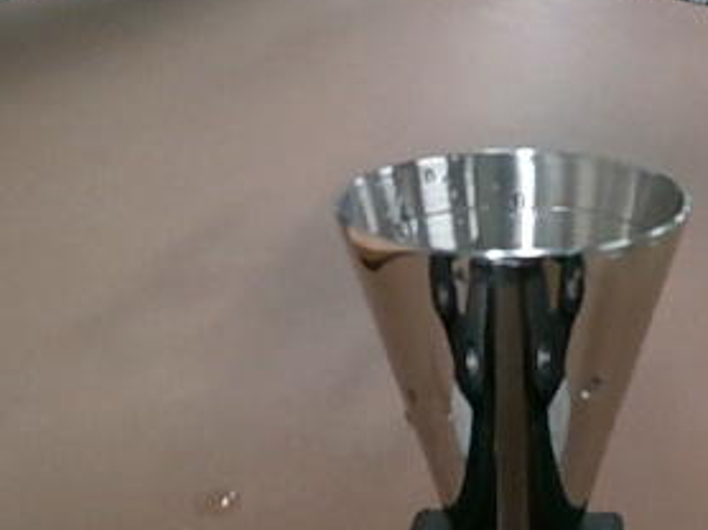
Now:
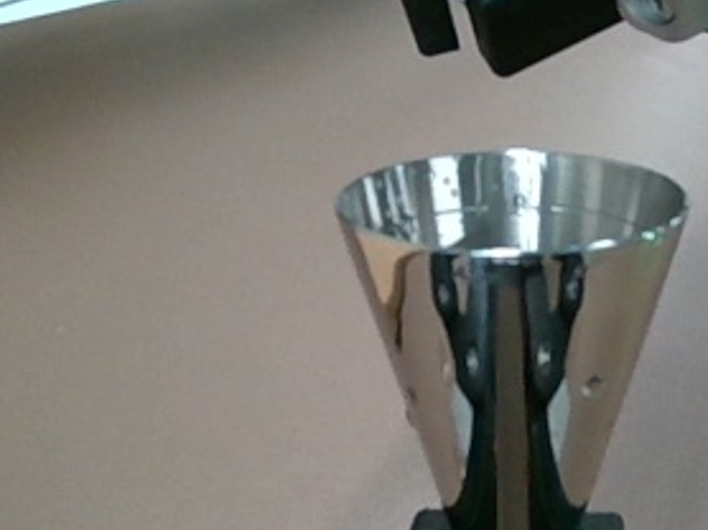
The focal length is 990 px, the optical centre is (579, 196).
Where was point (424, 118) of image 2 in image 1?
[282, 75]
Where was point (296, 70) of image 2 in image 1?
[152, 48]
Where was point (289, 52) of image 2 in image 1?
[141, 35]
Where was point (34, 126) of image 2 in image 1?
out of view
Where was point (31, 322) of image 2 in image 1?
out of view
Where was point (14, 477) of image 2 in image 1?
out of view
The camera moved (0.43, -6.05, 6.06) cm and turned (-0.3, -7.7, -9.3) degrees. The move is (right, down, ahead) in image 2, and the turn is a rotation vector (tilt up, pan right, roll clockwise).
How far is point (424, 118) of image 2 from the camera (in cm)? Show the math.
In image 1: (282, 75)
Lens distortion: small
Corrected for the turn = (282, 75) rotated by (0.3, 7.7, 9.3) degrees = (444, 39)
Parallax in y = 39 - 118 = -79 px
Pixels from centre = 39 - 196 = -157 px
Depth = (focal length * move down - pixels from centre * move ahead) / parallax = (990 * (-6.05) - (-157) * 6.06) / (-79) = (-5989.5 - (-951.42)) / (-79) = -5038.08 / (-79) = 63.8 cm
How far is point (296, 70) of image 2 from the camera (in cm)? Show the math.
In image 1: (152, 48)
Lens distortion: small
Corrected for the turn = (152, 48) rotated by (0.3, 7.7, 9.3) degrees = (329, -4)
Parallax in y = -4 - 70 = -74 px
Pixels from centre = -4 - 196 = -200 px
Depth = (focal length * move down - pixels from centre * move ahead) / parallax = (990 * (-6.05) - (-200) * 6.06) / (-74) = (-5989.5 - (-1212)) / (-74) = -4777.5 / (-74) = 64.6 cm
